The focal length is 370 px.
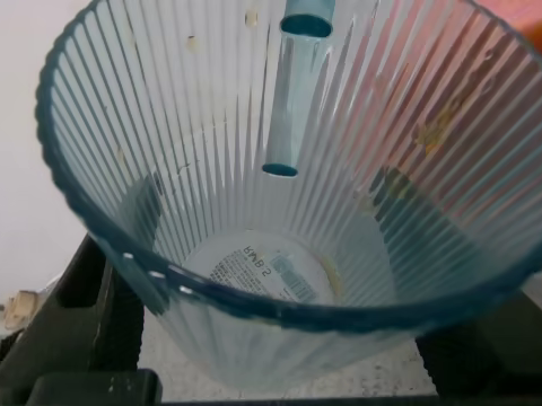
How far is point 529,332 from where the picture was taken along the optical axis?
0.075m

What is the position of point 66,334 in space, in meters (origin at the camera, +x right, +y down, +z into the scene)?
(-0.039, 0.025, 0.066)

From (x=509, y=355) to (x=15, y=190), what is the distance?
516 millimetres

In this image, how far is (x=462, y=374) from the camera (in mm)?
79

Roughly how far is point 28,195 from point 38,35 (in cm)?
24.6

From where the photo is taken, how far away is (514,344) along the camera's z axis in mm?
73

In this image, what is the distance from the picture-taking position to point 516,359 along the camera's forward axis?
0.070 m

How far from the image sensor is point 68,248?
56.7 cm

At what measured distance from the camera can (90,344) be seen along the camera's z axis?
6.6 centimetres

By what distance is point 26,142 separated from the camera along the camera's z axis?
1.216ft

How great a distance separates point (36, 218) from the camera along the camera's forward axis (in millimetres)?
486

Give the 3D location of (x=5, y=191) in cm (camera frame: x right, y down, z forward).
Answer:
(-33.7, -1.5, 43.0)

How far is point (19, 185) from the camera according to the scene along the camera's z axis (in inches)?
16.69

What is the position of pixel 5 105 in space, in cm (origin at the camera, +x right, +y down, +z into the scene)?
(-25.4, -9.3, 32.3)
